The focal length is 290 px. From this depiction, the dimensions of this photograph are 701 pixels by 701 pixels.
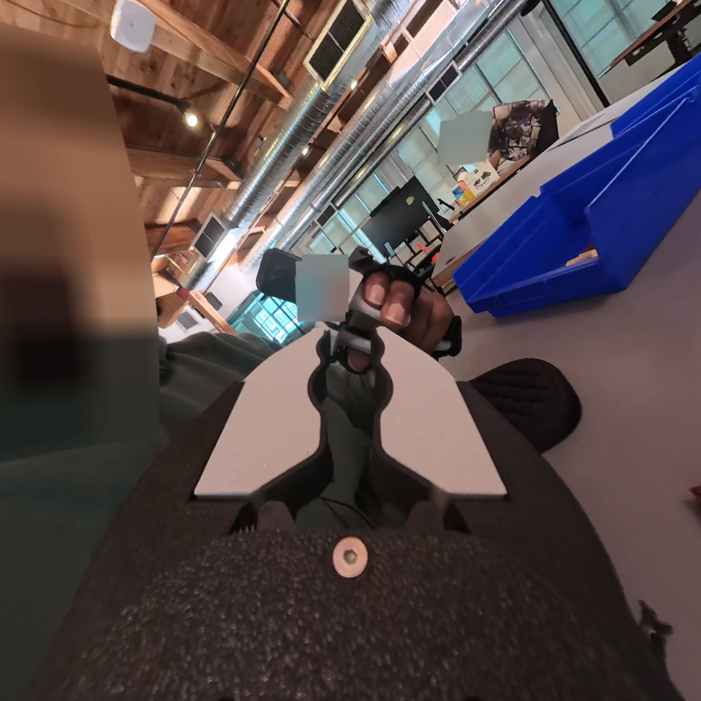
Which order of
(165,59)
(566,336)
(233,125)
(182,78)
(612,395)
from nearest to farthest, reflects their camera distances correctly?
(612,395) → (566,336) → (165,59) → (182,78) → (233,125)

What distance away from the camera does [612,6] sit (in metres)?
4.334

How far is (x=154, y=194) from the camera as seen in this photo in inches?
144.81

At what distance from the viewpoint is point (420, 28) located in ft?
15.024

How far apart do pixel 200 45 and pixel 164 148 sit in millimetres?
1353

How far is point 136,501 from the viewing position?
0.062 meters

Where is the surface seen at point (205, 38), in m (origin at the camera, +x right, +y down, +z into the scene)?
(-1.245, -2.680, 2.524)

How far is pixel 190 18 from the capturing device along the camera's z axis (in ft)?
8.121

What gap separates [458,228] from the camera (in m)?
1.489

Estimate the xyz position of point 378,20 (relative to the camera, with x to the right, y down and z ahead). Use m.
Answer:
(0.260, -3.115, 2.774)

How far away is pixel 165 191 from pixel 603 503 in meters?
4.870

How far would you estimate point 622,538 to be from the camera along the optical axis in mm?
157

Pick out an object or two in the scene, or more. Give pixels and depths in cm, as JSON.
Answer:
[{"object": "blue bin", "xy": [569, 246], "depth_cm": 51.0}]

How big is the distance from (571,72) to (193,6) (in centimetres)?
593.2

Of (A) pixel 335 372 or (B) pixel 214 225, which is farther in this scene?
(B) pixel 214 225

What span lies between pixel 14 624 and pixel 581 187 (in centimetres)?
80.2

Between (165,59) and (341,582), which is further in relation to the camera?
(165,59)

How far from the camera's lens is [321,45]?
2.837 m
